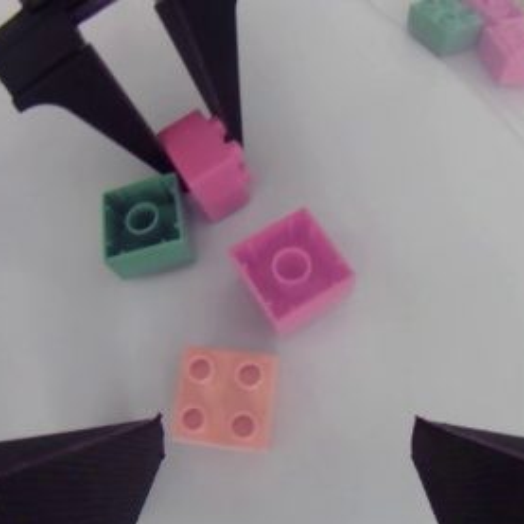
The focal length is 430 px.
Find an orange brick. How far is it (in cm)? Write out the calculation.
Position in the image: (226, 400)
Endpoints: (176, 391), (274, 404)
Size in pixels = sqrt((274 - 176)**2 + (404 - 391)**2) = 99 px
Actual size ~ 3.2 cm
Distance from the camera = focal length * actual size / size in pixels = 430 * 3.2 / 99 = 13.9 cm
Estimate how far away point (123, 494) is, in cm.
8.1
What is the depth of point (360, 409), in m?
0.150
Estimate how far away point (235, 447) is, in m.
0.129
